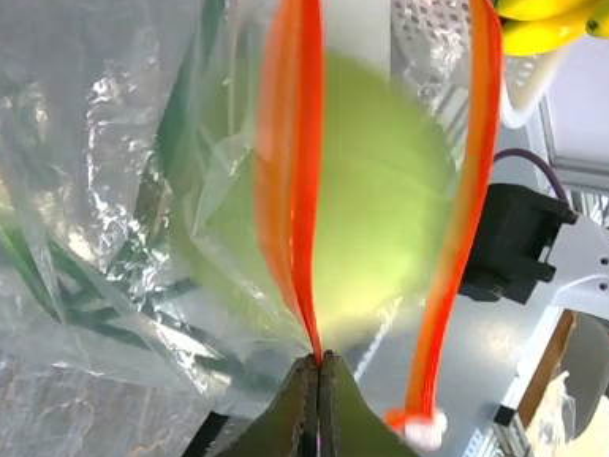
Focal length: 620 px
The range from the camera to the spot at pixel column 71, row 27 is 31.2 cm.
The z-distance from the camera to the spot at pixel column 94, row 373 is 35.3 cm.
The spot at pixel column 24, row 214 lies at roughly 31.2 cm from the camera.
